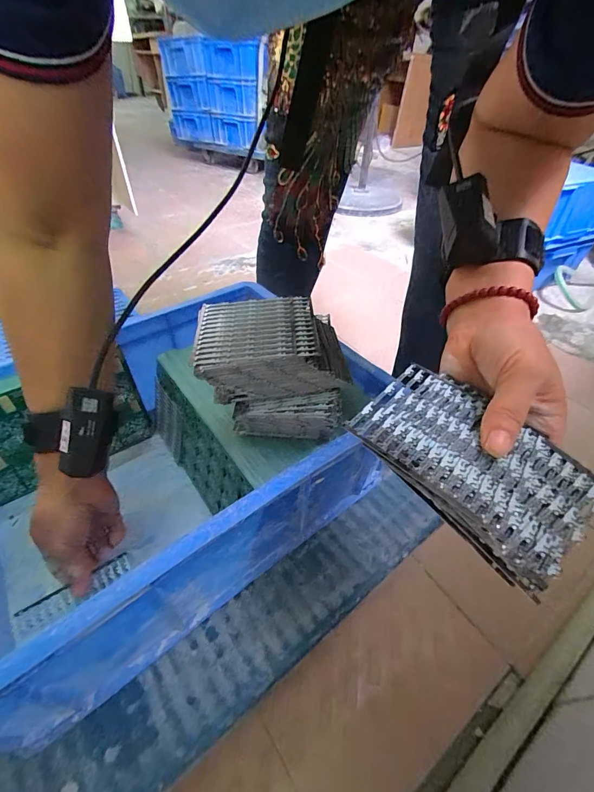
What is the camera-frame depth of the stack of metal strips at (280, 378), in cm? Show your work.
Edges: (192, 369), (347, 369)
Physical span parallel to the image plane: about 16.0 cm
Span in the image = 347 - 192 = 155 px
Focal length: about 350 px
Distance = focal length * physical span / span in the image = 350 * 16.0 / 155 = 36.1 cm
